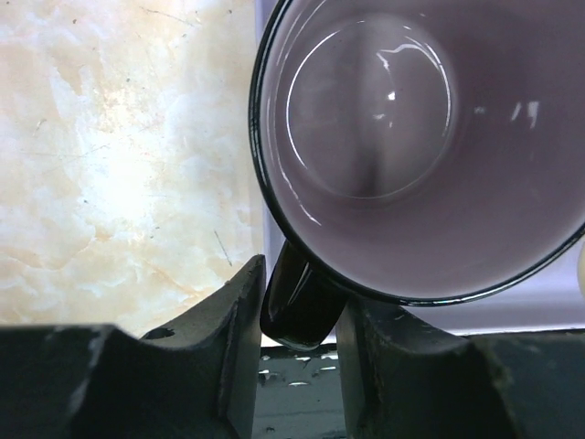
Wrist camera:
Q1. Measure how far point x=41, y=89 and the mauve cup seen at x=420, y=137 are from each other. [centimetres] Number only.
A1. 16.4

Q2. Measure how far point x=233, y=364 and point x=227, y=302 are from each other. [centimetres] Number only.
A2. 2.0

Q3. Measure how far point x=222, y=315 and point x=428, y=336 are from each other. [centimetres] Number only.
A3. 4.7

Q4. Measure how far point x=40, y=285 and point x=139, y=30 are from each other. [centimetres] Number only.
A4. 13.2

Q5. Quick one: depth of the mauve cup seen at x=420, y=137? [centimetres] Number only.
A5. 15.7

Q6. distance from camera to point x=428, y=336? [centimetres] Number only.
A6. 7.1

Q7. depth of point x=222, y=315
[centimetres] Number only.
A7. 8.6

